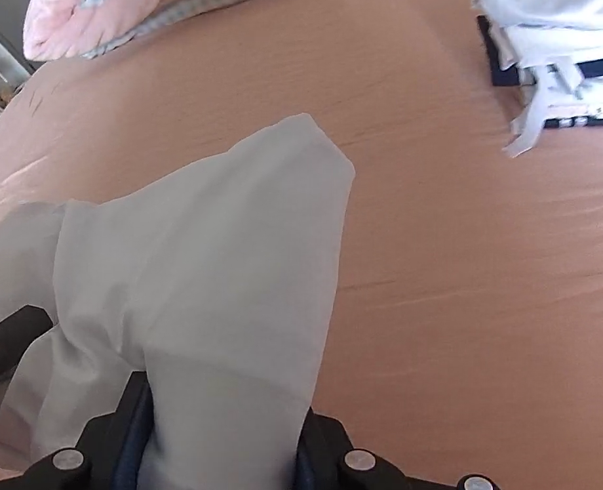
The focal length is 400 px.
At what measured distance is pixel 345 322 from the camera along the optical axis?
26.6cm

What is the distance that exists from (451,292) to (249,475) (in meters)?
0.20

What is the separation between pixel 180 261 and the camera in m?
0.11

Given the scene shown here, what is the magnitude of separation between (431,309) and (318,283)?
0.551 ft

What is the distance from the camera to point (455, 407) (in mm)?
211

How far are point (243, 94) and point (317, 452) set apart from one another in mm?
470

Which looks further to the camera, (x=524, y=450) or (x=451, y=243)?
(x=451, y=243)

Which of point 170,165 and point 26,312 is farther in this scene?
point 170,165

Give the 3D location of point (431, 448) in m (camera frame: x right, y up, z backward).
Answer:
(0.079, -0.111, -0.201)

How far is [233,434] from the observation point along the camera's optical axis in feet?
0.28

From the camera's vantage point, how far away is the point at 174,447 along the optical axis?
8.4cm

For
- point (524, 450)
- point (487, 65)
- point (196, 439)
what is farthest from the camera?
point (487, 65)

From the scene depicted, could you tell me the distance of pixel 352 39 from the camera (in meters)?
0.48

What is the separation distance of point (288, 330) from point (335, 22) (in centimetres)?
54.7

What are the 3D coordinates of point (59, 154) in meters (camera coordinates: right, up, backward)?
(-0.415, 0.169, -0.609)

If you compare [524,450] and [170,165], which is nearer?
[524,450]

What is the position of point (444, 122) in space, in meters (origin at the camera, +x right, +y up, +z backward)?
(0.134, 0.110, -0.342)

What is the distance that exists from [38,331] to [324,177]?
11.8cm

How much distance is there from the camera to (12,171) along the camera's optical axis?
2.210 feet

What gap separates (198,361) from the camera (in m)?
0.09

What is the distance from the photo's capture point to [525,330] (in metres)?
0.22

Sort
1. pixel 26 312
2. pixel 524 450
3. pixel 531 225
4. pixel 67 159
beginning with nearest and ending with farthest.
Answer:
pixel 26 312, pixel 524 450, pixel 531 225, pixel 67 159

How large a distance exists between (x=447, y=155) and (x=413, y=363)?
0.18 metres
